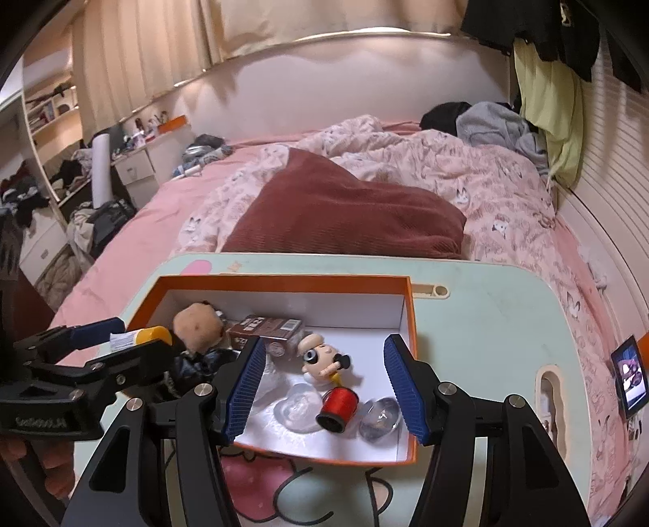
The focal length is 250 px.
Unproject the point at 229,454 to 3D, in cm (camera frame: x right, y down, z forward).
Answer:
(-7.6, 14.3, 15.2)

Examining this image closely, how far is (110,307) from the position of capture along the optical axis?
0.526m

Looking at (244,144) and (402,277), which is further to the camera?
(244,144)

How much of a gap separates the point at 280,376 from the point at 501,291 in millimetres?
243

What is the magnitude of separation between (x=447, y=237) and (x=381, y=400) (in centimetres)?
23.4

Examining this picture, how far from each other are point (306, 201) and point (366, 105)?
3.346ft

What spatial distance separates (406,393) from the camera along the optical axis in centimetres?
8.1

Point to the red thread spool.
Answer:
[337,408]

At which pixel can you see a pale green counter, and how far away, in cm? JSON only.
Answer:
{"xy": [486, 324], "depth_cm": 20.3}

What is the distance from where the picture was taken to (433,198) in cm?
36.4

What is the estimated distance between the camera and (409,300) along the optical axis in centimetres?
16.2

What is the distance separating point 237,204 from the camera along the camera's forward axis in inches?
23.74

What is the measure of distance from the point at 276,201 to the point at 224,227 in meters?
0.277

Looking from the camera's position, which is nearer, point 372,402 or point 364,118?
point 372,402

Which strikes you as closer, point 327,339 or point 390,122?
point 327,339

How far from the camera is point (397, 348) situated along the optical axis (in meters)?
0.100

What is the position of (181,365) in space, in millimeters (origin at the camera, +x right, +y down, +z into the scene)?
(-116, 73, 169)

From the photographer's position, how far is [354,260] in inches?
11.41

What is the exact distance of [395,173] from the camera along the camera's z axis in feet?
1.833

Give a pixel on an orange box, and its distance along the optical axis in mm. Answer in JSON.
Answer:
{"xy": [283, 280], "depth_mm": 197}
